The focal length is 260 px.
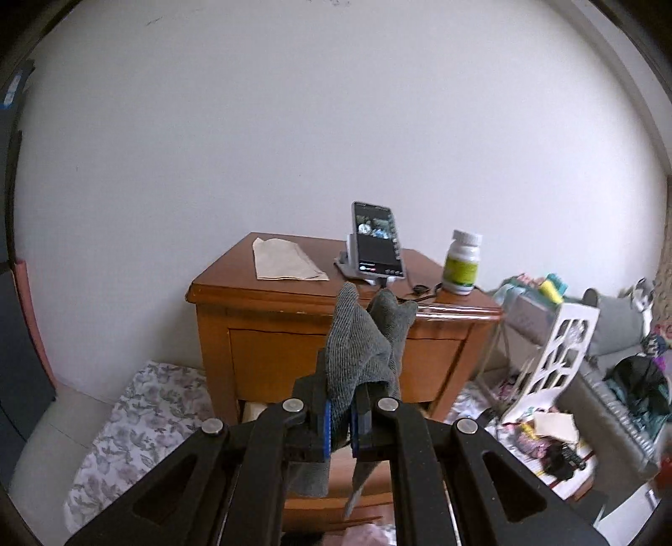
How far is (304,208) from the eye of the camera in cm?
65.2

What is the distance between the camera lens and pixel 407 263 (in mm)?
546

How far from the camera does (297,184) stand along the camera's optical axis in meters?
0.626

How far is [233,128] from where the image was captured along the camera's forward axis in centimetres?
54.6

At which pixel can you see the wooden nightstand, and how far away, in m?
(269, 336), 0.353 m

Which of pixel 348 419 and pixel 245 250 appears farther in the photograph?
pixel 245 250

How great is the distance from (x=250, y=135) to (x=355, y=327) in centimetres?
66.0

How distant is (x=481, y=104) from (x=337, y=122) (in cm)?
48.6

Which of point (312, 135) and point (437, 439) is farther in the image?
point (312, 135)

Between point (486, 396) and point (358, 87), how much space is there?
1133 millimetres

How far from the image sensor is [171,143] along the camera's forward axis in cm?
52.9

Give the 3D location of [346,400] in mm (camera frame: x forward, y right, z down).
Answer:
(82, 4, 38)

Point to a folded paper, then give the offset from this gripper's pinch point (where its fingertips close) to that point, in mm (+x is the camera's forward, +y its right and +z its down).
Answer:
(285,261), offset (296, -83, -82)

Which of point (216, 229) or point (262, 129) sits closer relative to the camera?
point (262, 129)

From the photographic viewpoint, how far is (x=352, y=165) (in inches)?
24.50

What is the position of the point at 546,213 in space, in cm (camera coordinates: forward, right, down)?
(71.8, 82.0, -29.5)

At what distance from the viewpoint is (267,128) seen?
0.559 meters

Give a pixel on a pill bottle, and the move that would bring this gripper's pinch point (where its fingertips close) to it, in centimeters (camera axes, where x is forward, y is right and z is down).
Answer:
(462, 262), offset (24.1, 20.1, -7.7)

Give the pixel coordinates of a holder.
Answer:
(350,266)

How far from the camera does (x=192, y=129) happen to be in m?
0.526

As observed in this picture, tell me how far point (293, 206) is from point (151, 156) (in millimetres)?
469
